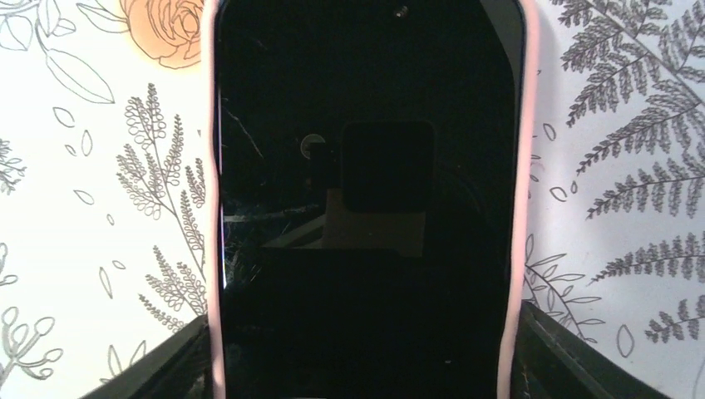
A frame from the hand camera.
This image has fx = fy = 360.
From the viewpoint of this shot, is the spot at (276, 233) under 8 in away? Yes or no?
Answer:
Yes.
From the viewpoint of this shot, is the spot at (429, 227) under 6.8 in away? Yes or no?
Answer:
Yes.
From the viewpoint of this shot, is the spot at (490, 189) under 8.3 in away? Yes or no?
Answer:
Yes.
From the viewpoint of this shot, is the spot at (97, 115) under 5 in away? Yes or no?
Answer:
Yes.
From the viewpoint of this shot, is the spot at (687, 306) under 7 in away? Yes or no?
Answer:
Yes.
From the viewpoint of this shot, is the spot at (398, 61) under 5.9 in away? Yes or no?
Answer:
Yes.
